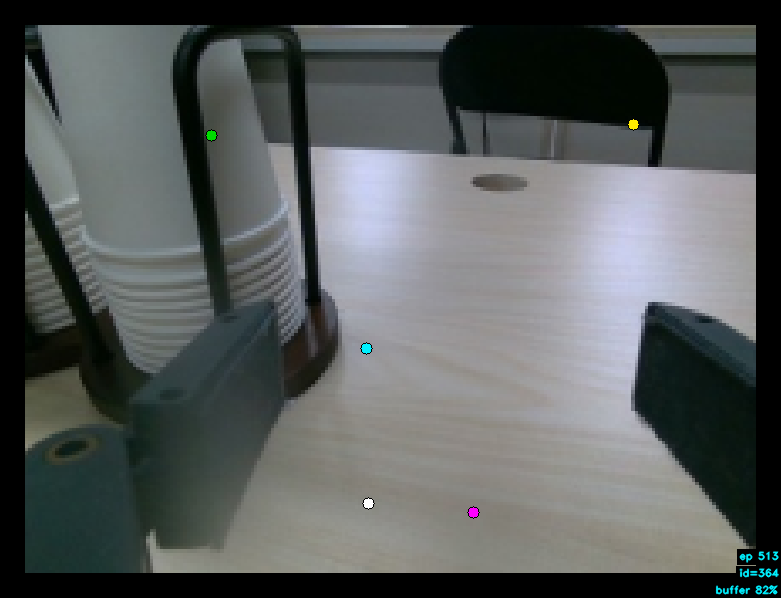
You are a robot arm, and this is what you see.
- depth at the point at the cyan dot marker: 22.8 cm
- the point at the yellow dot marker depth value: 86.1 cm
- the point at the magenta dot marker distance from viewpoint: 15.2 cm
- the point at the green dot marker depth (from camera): 16.2 cm
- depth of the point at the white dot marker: 15.7 cm
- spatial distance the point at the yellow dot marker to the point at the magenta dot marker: 90.1 cm
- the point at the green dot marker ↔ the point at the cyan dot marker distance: 11.1 cm
